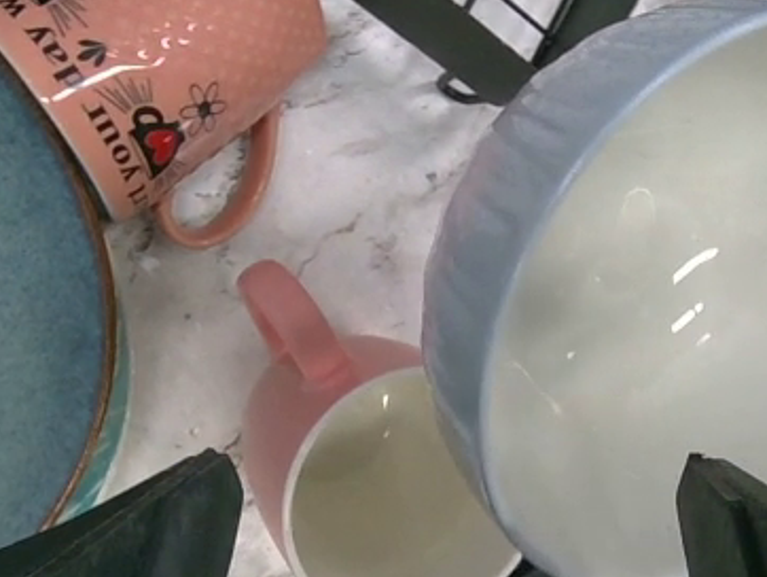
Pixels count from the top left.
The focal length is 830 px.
distance from fingertips to the lettered salmon mug at [159, 43]:
15.1 centimetres
TCP to the pink mug at [376, 520] along tool axis:
7.0 centimetres
the pink mug at [376, 520] lateral offset:
3.6 centimetres left
